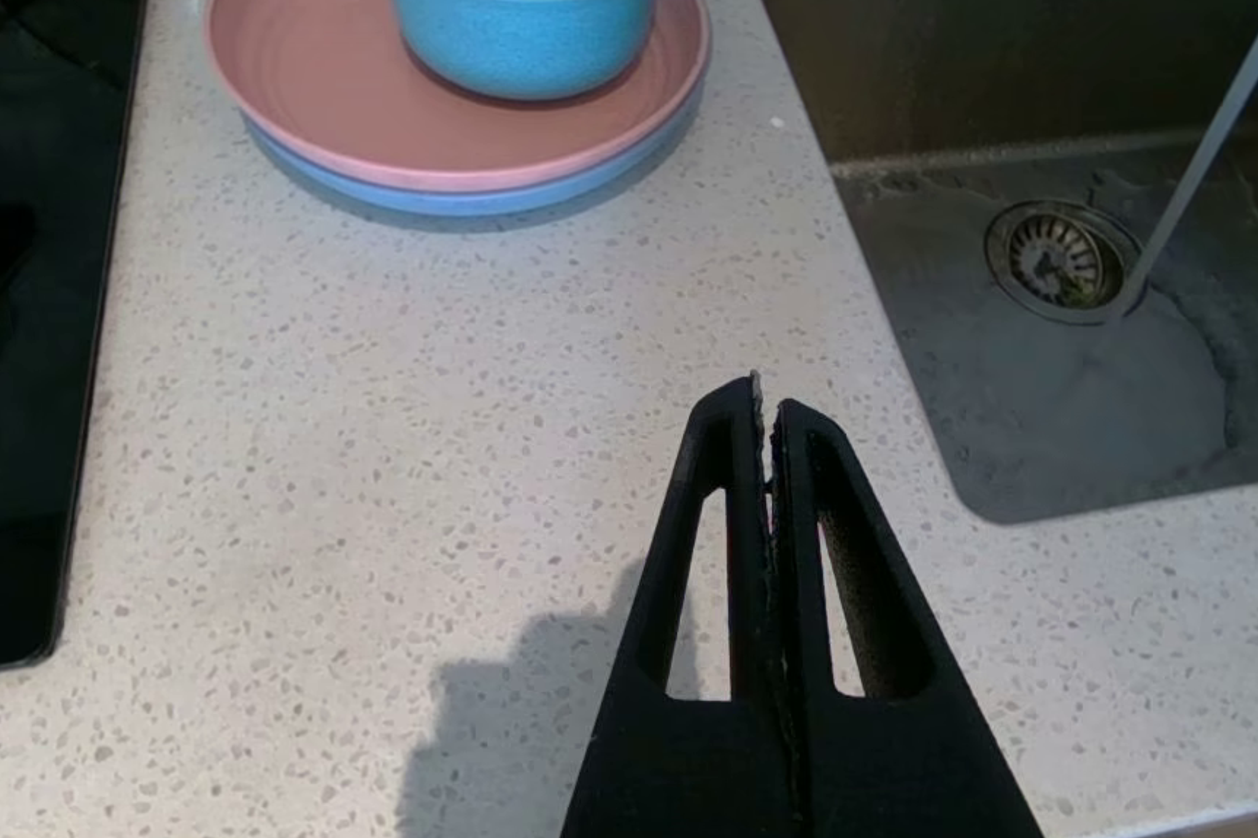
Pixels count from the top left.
**Where would you grab the pink plate at x=329, y=82, its right or left side, to pull it in toward the middle of the image?**
Right.

**If the centre marker had to be moved to sit on the pink plate at x=329, y=82, should the marker go left or right?**
Left.

